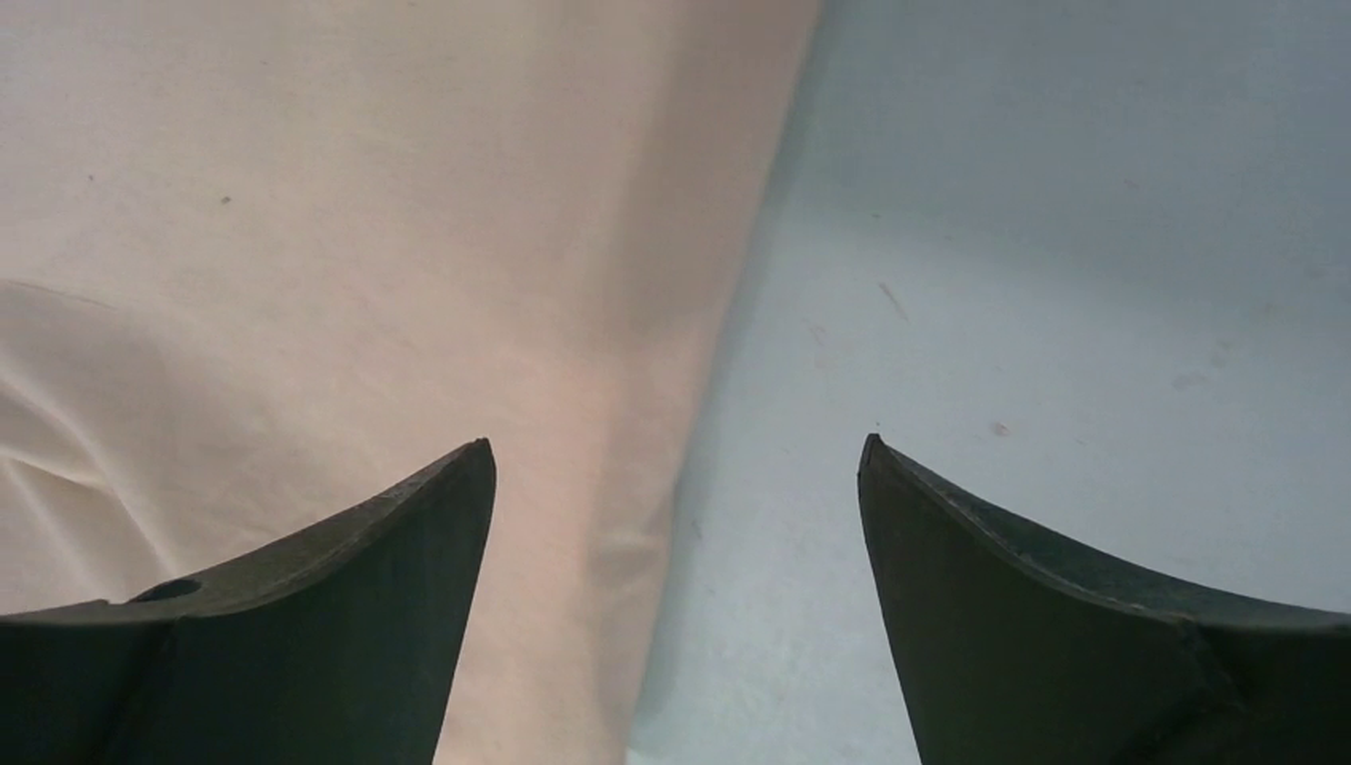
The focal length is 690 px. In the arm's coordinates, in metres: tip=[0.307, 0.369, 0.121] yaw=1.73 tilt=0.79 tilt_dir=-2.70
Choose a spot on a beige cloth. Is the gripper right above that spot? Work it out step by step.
Beige cloth: at (378, 215)
Where the gripper would land: (753, 389)
Offset right in the image ≈ -0.105 m
Offset up in the image ≈ 0.058 m
Image right, in the arm's axes = (cos(yaw), sin(yaw)) = (cos(1.73), sin(1.73)) = (-0.159, 0.987)
Image up, in the arm's axes = (-sin(yaw), cos(yaw)) = (-0.987, -0.159)
Move = offset right * image right + offset up * image up = -0.105 * (-0.159, 0.987) + 0.058 * (-0.987, -0.159) = (-0.041, -0.113) m
Target = tip + move = (0.307, 0.369) + (-0.041, -0.113) = (0.266, 0.256) m
Length of the move = sqrt((-0.041)^2 + (-0.113)^2) = 0.120 m
Lined up (within 0.02 m)? 0.120 >= 0.02, so no
